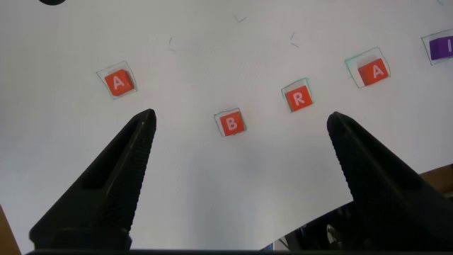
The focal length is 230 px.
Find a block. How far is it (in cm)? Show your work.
Position in the image: (373, 73)
Edge pixels: (369, 63), (377, 81)
Span in the image = sqrt((377 - 369)**2 + (81 - 63)**2) = 20 px
True span ~ 3.0 cm
Distance from the camera = focal length * true span / span in the image = 230 * 3.0 / 20 = 34.5 cm
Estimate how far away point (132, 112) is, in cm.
34.7
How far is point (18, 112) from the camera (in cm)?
34.7
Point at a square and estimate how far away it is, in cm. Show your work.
Position in the image: (369, 57)
Edge pixels: (362, 53), (374, 82)
Span in the image = sqrt((374 - 362)**2 + (82 - 53)**2) = 31 px
True span ~ 4.9 cm
Distance from the camera = focal length * true span / span in the image = 230 * 4.9 / 31 = 36.4 cm
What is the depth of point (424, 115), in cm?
35.0
